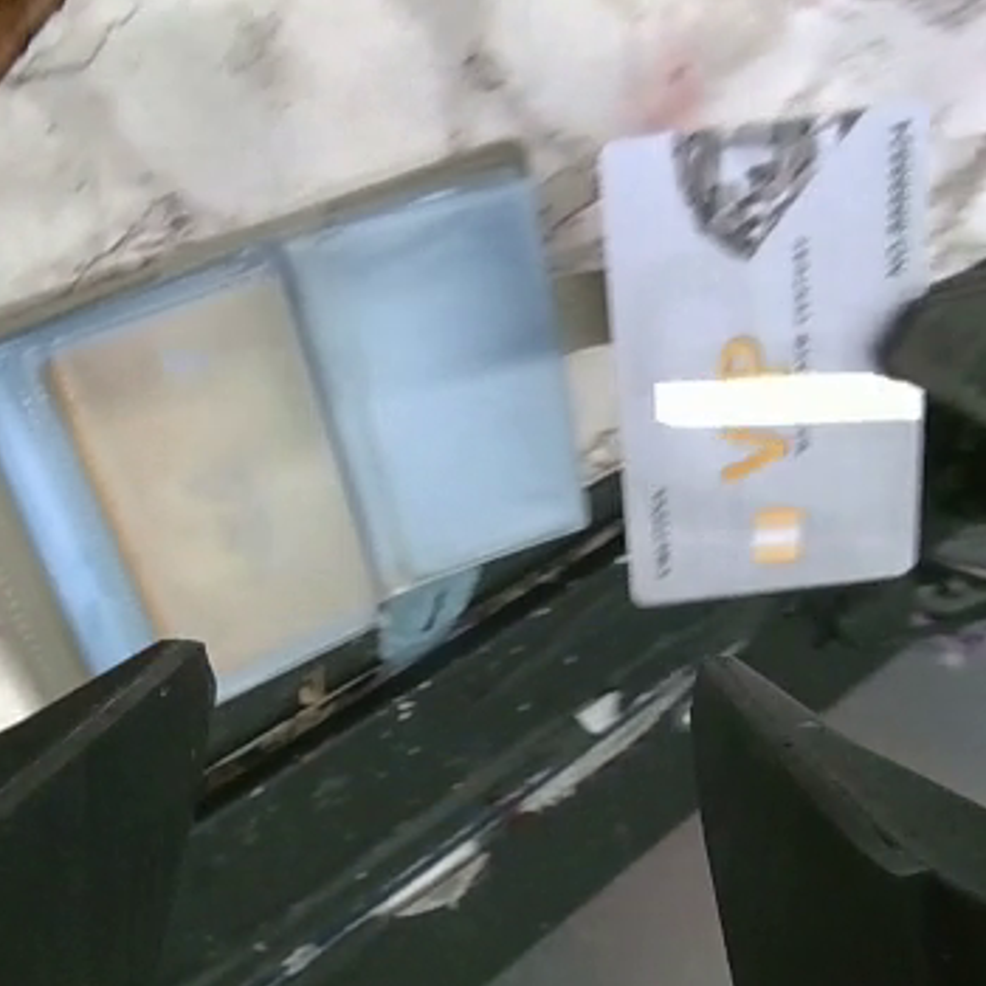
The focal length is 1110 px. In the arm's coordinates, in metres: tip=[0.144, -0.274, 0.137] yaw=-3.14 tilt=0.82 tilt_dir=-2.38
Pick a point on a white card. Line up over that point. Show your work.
White card: at (764, 246)
Going straight down, the gripper lands at: (127, 485)
Offset right in the image ≈ 0.075 m
Offset up in the image ≈ 0.052 m
Image right, in the arm's axes = (cos(yaw), sin(yaw)) = (cos(-3.14), sin(-3.14)) = (-1.000, -0.002)
Image up, in the arm's axes = (-sin(yaw), cos(yaw)) = (0.002, -1.000)
Move = offset right · image right + offset up · image up = 0.075 · (-1.000, -0.002) + 0.052 · (0.002, -1.000) = (-0.075, -0.052) m
Target = tip + move = (0.144, -0.274) + (-0.075, -0.052) = (0.069, -0.326) m
Length of the move = √((-0.075)² + (-0.052)²) = 0.091 m
Lined up before the move (within 0.02 m)? 0.091 ≥ 0.02, so no
